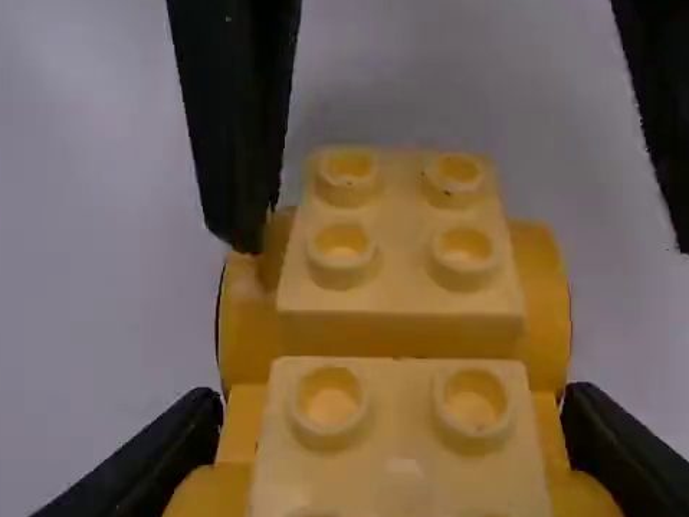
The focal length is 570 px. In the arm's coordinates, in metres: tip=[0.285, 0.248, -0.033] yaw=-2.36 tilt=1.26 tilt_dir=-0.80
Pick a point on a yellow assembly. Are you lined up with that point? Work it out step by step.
Yellow assembly: at (402, 321)
Where the gripper would land if it went straight down: (398, 419)
Offset right in the picture ≈ -0.001 m
Offset up in the picture ≈ 0.001 m
Picture right, in the arm's axes = (cos(yaw), sin(yaw)) = (cos(-2.36), sin(-2.36)) = (-0.710, -0.704)
Picture up, in the arm's axes = (-sin(yaw), cos(yaw)) = (0.704, -0.710)
Move = offset right × picture right + offset up × picture up = -0.001 × (-0.710, -0.704) + 0.001 × (0.704, -0.710) = (0.001, 0.000) m
Goal = tip + move = (0.285, 0.248) + (0.001, 0.000) = (0.286, 0.248) m
Distance to move = √(0.001² + 0.000²) = 0.001 m
Lined up (within 0.02 m)? 0.001 < 0.02, so yes
